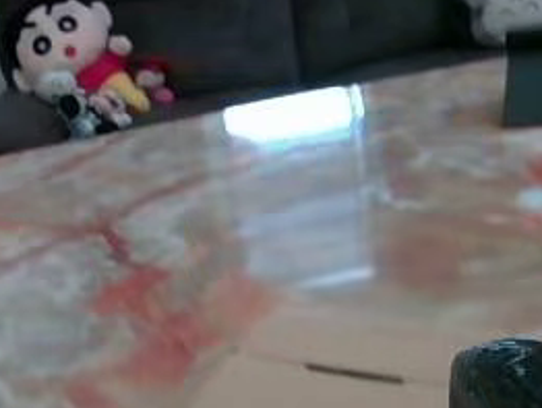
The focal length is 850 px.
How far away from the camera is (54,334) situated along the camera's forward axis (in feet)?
1.455

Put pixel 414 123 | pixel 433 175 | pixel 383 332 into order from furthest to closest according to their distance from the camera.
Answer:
pixel 414 123
pixel 433 175
pixel 383 332

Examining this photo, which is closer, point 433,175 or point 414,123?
point 433,175

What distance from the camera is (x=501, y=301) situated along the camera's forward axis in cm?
41.4

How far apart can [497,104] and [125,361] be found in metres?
0.435

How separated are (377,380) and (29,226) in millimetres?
368

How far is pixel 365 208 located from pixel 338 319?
154mm

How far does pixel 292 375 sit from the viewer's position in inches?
13.69

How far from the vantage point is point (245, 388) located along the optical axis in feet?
1.121

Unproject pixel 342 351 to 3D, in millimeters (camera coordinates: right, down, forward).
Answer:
(30, 63, 365)

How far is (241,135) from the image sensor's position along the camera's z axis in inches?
30.25

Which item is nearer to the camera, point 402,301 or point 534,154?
point 402,301

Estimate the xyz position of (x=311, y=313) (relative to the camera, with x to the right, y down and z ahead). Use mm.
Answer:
(19, 54, 420)

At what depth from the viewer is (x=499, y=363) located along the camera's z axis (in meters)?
0.097

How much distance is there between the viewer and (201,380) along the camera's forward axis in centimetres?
36.3

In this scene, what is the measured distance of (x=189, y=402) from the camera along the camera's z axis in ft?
1.116

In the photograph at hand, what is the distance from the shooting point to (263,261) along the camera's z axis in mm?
497

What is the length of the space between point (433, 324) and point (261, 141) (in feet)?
1.195

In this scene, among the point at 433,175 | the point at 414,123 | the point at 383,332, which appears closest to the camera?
the point at 383,332

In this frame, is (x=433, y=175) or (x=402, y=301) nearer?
(x=402, y=301)

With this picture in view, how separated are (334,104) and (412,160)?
0.200 m

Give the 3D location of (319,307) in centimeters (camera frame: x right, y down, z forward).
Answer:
(2.4, 5.2, 43.0)

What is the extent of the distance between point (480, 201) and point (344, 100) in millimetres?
312
